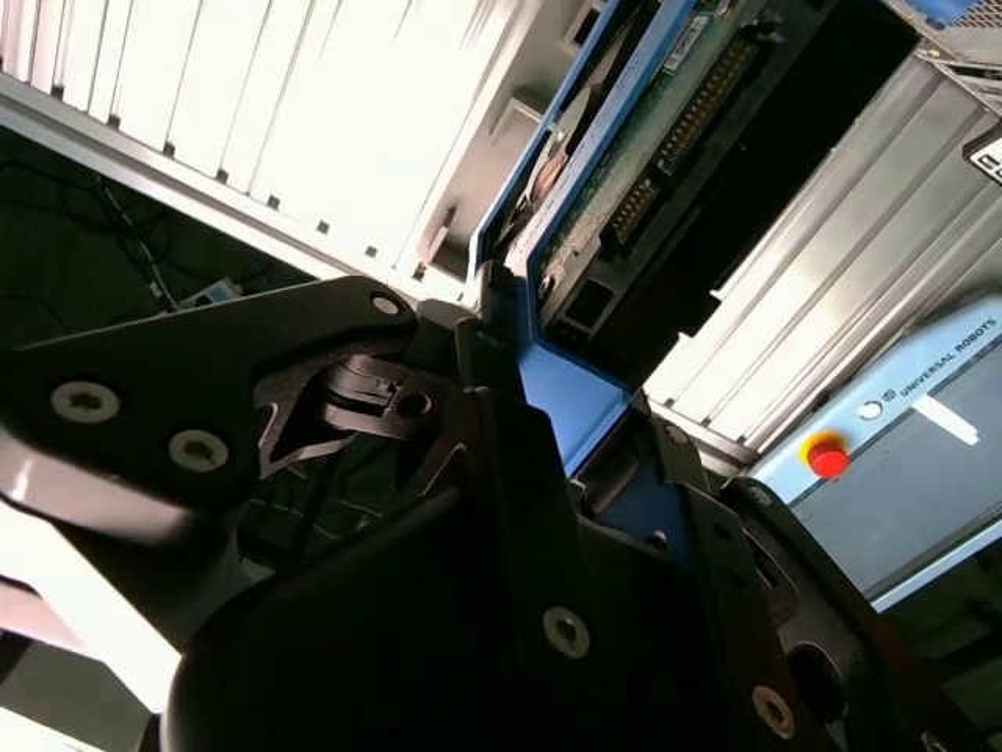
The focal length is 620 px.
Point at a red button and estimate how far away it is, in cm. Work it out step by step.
Location: (825, 458)
Opposite edges: (814, 444), (841, 472)
Size in the image = sqrt((841 - 814)**2 + (472 - 444)**2) = 39 px
Physical size ~ 3.0 cm
Distance = focal length * physical size / size in the image = 620 * 3.0 / 39 = 47.7 cm
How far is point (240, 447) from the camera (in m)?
0.071
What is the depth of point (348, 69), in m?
0.409
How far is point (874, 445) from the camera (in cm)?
50.9
